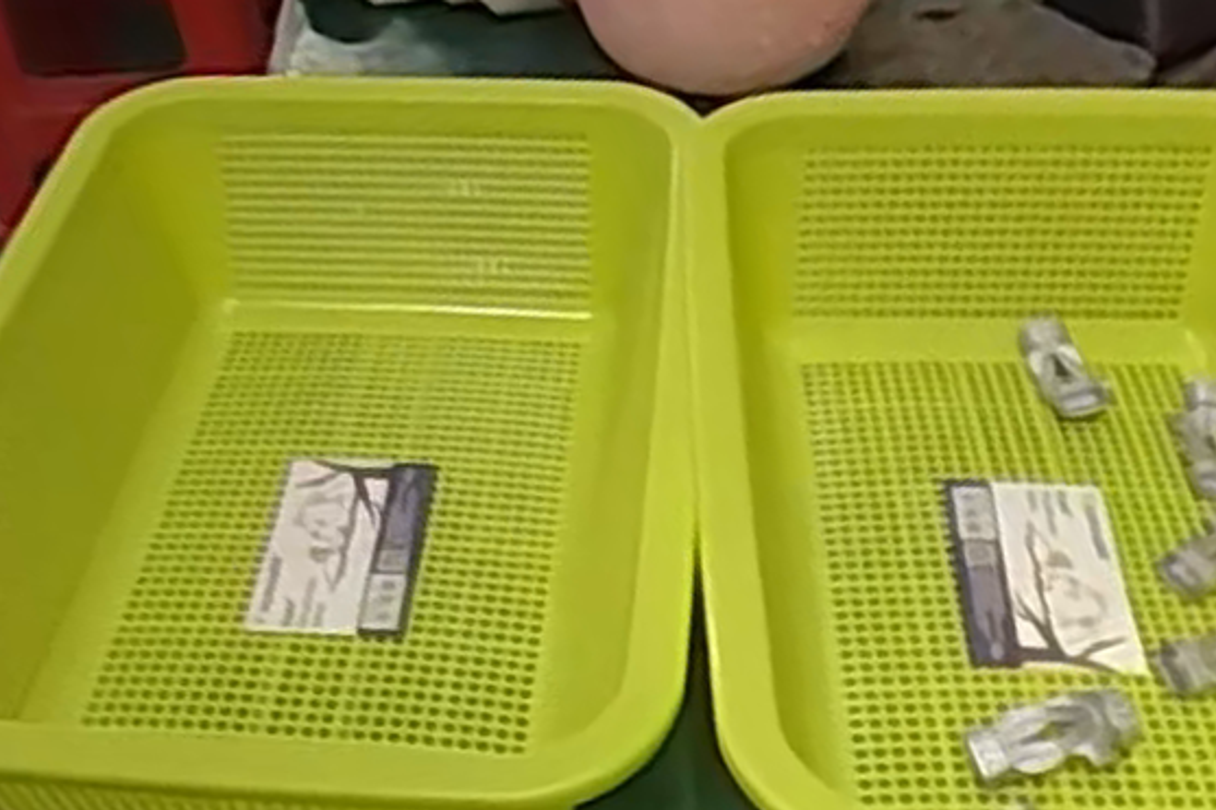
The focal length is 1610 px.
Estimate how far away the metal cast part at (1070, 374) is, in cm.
49.1
